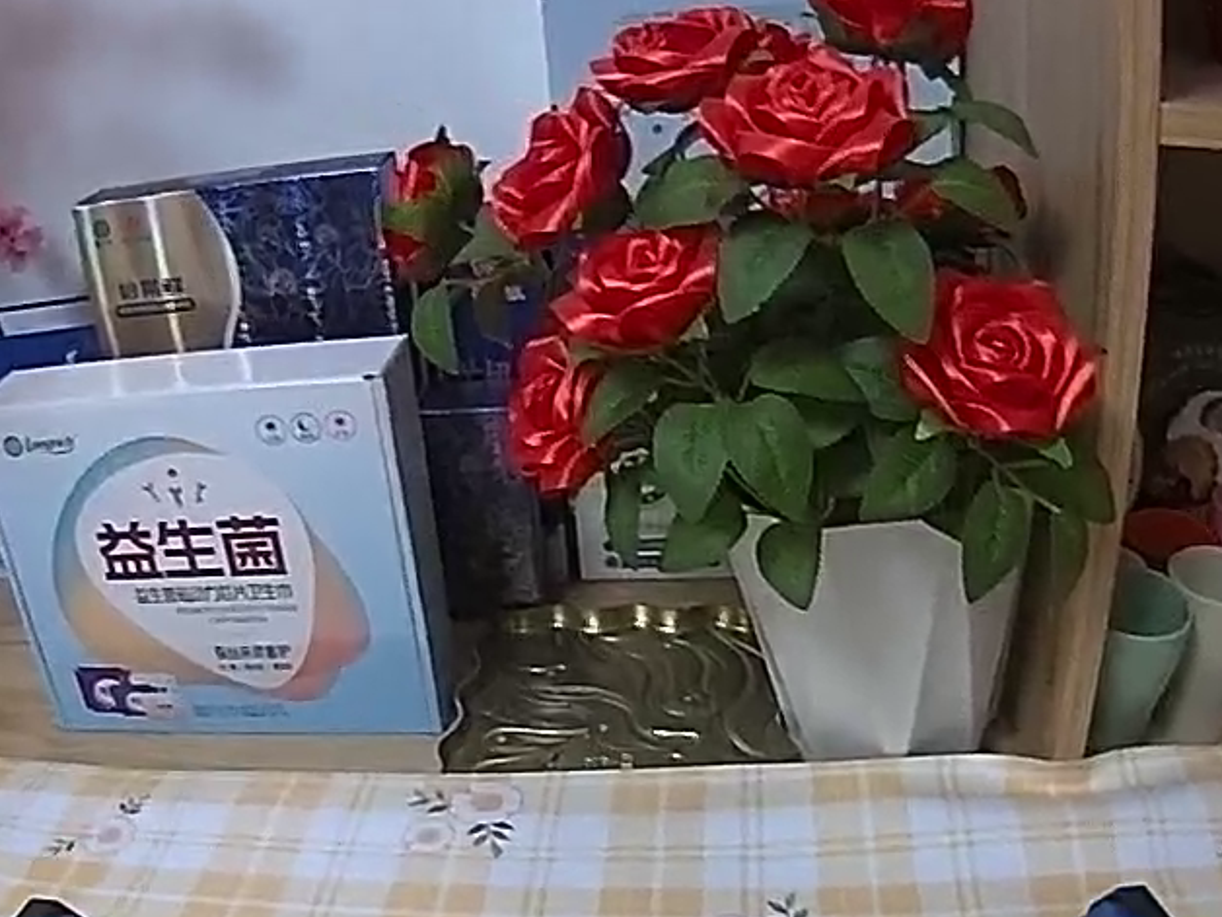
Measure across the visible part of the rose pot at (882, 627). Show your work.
True size ≈ 13.1 cm
Edges: (758, 643), (1007, 639)
Size in pixels = √((1007 - 758)² + (643 - 639)²) = 249 px
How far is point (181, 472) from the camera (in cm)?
65.7
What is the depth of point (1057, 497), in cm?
48.4
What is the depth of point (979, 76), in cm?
66.3
